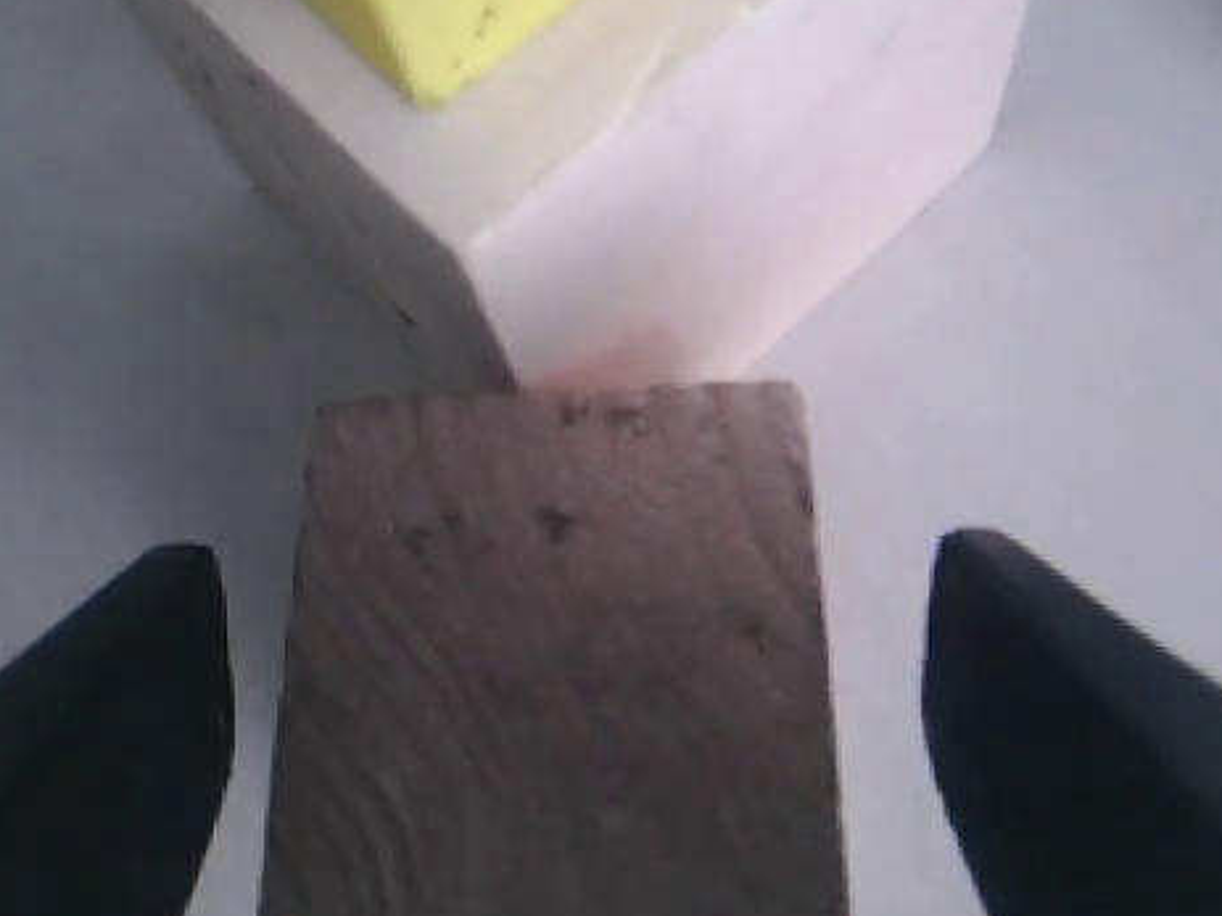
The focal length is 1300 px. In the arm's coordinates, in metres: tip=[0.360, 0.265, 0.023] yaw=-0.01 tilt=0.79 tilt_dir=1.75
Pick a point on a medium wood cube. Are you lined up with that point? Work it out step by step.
Medium wood cube: pixel (558, 669)
Spot straight below the gripper: (577, 639)
Gap right in the picture ≈ -0.001 m
Gap up in the picture ≈ -0.003 m
Picture right, in the arm's axes = (cos(yaw), sin(yaw)) = (cos(-0.01), sin(-0.01)) = (1.000, -0.010)
Picture up, in the arm's axes = (-sin(yaw), cos(yaw)) = (0.010, 1.000)
Move = gap right * picture right + gap up * picture up = -0.001 * (1.000, -0.010) + (-0.003) * (0.010, 1.000) = (-0.001, -0.003) m
Goal = tip + move = (0.360, 0.265) + (-0.001, -0.003) = (0.359, 0.262) m
Distance to move = sqrt((-0.001)^2 + (-0.003)^2) = 0.003 m
Lined up (within 0.02 m)? 0.003 < 0.02, so yes
